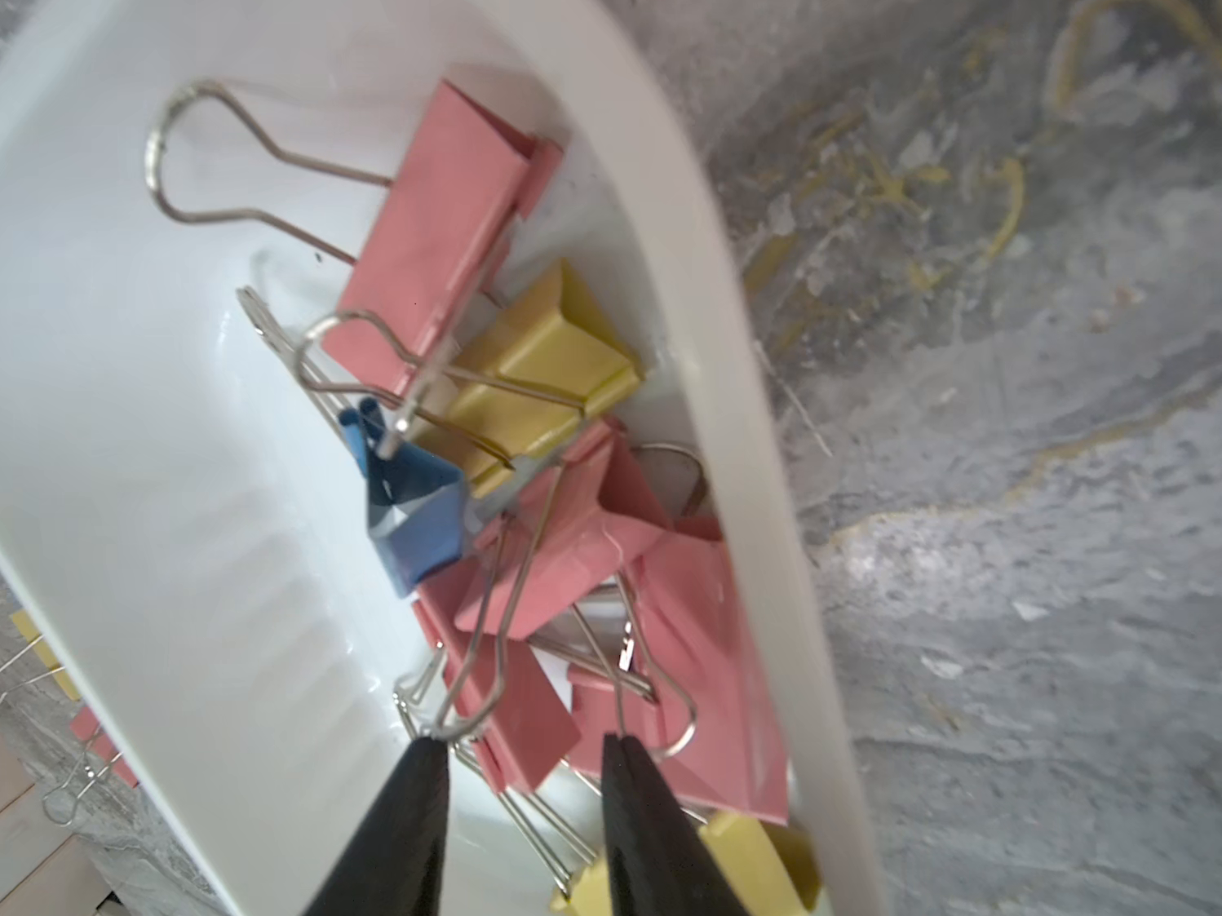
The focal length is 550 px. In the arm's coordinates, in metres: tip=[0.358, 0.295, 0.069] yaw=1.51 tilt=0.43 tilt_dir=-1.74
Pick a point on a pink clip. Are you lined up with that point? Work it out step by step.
Pink clip: pixel (584, 520)
Going straight down, the gripper lands at: (610, 604)
Error right in the picture ~ -0.002 m
Error up in the picture ~ 0.029 m
Picture right, in the arm's axes = (cos(yaw), sin(yaw)) = (cos(1.51), sin(1.51)) = (0.061, 0.998)
Picture up, in the arm's axes = (-sin(yaw), cos(yaw)) = (-0.998, 0.061)
Move = error right * picture right + error up * picture up = -0.002 * (0.061, 0.998) + 0.029 * (-0.998, 0.061) = (-0.029, 0.000) m
New position = tip + move = (0.358, 0.295) + (-0.029, 0.000) = (0.329, 0.295) m
Distance to move = sqrt((-0.029)**2 + 0.000**2) = 0.029 m
Lined up (within 0.02 m)? 0.029 >= 0.02, so no
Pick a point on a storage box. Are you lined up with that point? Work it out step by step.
Storage box: pixel (76, 351)
Going straight down, the gripper lands at: (610, 604)
Error right in the picture ~ -0.113 m
Error up in the picture ~ 0.054 m
Picture right, in the arm's axes = (cos(yaw), sin(yaw)) = (cos(1.51), sin(1.51)) = (0.061, 0.998)
Picture up, in the arm's axes = (-sin(yaw), cos(yaw)) = (-0.998, 0.061)
Move = error right * picture right + error up * picture up = -0.113 * (0.061, 0.998) + 0.054 * (-0.998, 0.061) = (-0.061, -0.109) m
New position = tip + move = (0.358, 0.295) + (-0.061, -0.109) = (0.297, 0.186) m
Distance to move = sqrt((-0.061)**2 + (-0.109)**2) = 0.125 m
Lined up (within 0.02 m)? 0.125 >= 0.02, so no
